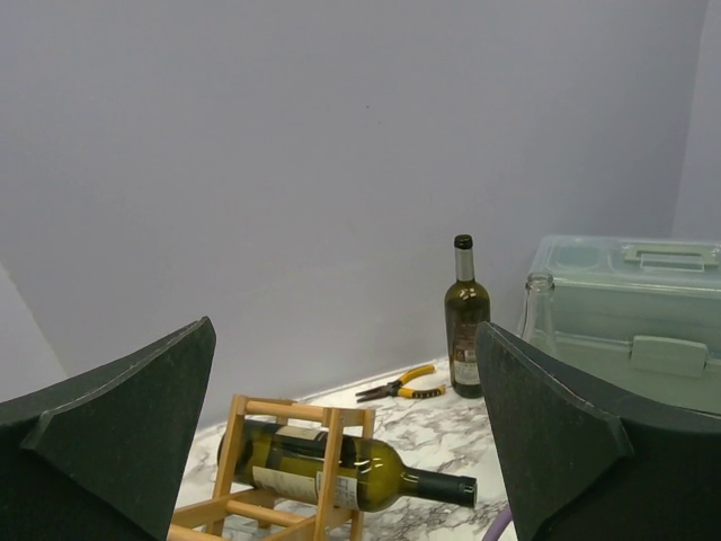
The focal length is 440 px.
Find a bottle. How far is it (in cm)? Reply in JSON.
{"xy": [466, 303], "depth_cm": 69.7}
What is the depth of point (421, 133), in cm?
71.9
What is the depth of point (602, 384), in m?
0.09
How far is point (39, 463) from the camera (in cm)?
7.0
